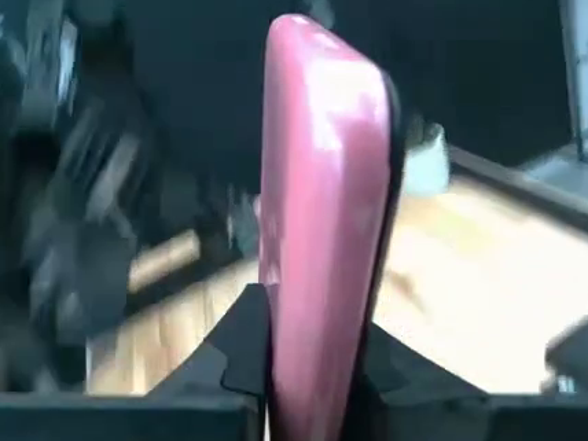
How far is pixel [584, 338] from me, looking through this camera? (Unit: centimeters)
Close to 34.7 cm.
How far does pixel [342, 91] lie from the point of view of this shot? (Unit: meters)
Close to 0.055 m.
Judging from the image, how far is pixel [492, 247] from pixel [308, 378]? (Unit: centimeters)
Estimated: 52.8 cm.
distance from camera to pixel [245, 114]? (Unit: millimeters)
1197 mm, roughly.
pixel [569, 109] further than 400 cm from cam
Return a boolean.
false
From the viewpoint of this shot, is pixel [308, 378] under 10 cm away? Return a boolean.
true
